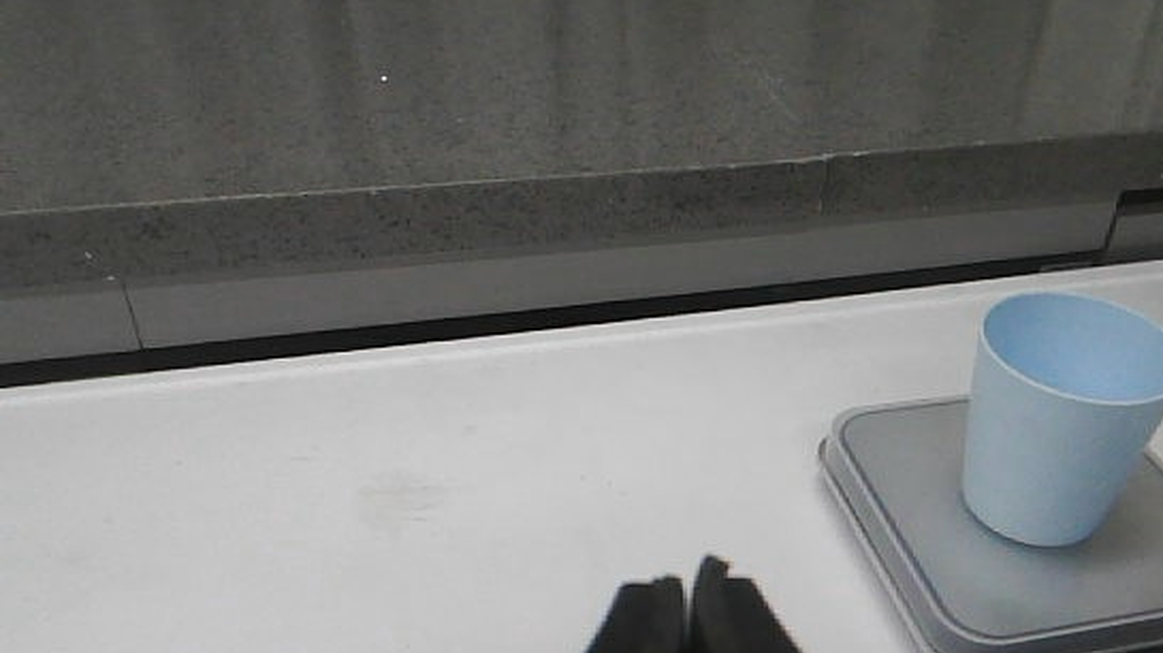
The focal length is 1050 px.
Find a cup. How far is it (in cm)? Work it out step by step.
Location: (1078, 374)
Edge pixels: (993, 530), (1108, 301)
Apparent span = √((1108 - 993)² + (530 - 301)²) = 256 px
Physical span ≈ 10.1 cm
Depth = focal length · physical span / apparent span = 1050 · 10.1 / 256 = 41.4 cm
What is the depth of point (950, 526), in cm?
43.2
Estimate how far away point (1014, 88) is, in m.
0.676
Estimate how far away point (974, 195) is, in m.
0.616
